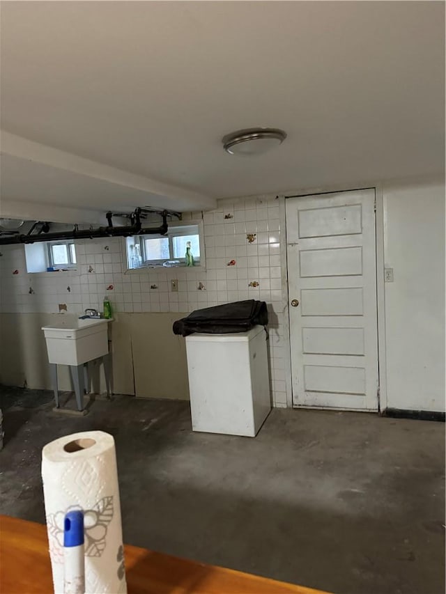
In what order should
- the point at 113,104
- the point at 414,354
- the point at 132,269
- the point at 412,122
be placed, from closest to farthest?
the point at 113,104 → the point at 412,122 → the point at 414,354 → the point at 132,269

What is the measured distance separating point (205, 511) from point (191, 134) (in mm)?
2072

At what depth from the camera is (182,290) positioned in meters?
3.98

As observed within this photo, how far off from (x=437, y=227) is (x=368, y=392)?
4.97ft

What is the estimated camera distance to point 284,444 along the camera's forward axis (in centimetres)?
306

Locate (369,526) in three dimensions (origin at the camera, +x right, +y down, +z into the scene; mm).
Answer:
(785, 1227, 2113)

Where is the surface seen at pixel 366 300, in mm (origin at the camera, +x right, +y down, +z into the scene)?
(1250, 30, 3432)

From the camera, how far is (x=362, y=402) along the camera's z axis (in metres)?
3.55

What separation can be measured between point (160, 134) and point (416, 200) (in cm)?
236

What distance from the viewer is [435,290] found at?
324 cm

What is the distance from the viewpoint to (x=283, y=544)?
2.02m

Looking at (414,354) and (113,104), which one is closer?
(113,104)

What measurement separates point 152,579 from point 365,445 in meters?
2.51

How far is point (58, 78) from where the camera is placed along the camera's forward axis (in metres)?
1.21

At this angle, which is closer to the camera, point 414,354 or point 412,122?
point 412,122

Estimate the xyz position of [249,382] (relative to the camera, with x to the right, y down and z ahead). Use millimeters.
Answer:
(208, 682, 3145)

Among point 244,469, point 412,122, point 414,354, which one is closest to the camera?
point 412,122

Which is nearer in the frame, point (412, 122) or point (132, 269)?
point (412, 122)

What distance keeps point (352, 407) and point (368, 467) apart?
3.07ft

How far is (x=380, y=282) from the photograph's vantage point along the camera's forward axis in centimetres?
337

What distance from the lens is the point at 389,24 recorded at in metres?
1.01

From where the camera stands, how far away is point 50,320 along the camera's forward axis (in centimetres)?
451

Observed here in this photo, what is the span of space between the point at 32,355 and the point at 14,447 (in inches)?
64.3
